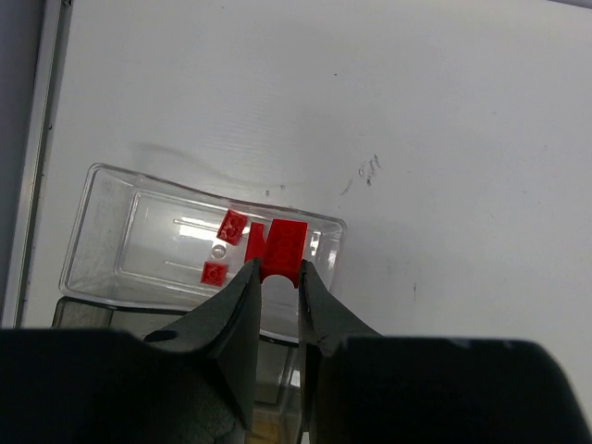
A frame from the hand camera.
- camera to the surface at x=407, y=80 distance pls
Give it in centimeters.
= 29.9
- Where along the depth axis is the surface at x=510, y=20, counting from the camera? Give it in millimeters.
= 308
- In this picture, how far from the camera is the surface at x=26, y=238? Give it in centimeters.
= 27.2
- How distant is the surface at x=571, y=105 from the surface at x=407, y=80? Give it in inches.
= 5.8
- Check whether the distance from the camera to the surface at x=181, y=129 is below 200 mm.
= no
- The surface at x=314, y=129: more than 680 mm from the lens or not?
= no
